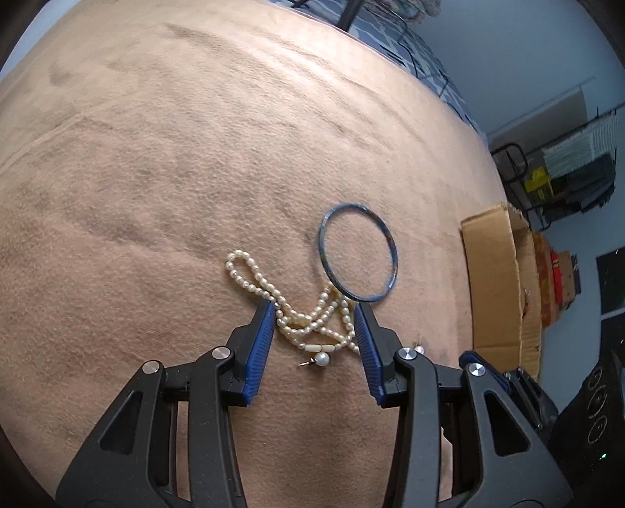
Pixel (492, 247) — depth in centimetres? Answer: 19.9 centimeters
Tell me the distance between the camera and pixel (254, 92). Use centimetres. Answer: 15.4 centimeters
Any idea how far pixel (492, 247) is from pixel (324, 332) in centimetres? Answer: 19.8 centimeters
Can you tell how far pixel (372, 112) is from the camera in centimetres? Answer: 22.2 centimeters
How far from the camera would you say pixel (478, 184) is in centimetres? Answer: 34.1 centimeters
Depth of pixel (324, 332) from the viewer in centimetres? Answer: 13.1 centimeters
